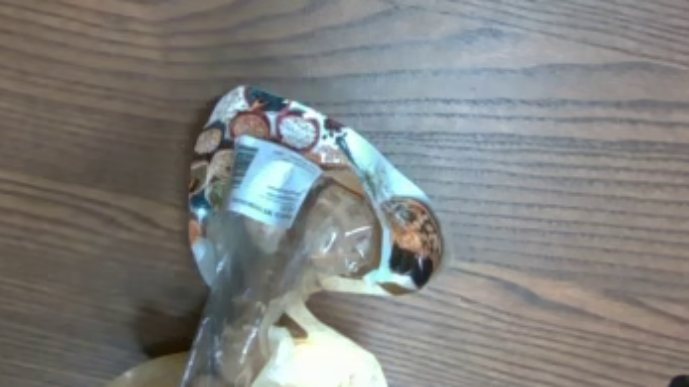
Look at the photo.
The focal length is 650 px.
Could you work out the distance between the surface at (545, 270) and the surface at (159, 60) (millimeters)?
226 mm
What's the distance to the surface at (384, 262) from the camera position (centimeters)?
29 cm
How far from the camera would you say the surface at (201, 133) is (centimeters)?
31 cm
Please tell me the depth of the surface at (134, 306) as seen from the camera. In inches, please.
13 in
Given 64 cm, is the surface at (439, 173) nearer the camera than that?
Yes
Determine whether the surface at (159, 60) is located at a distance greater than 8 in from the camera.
Yes
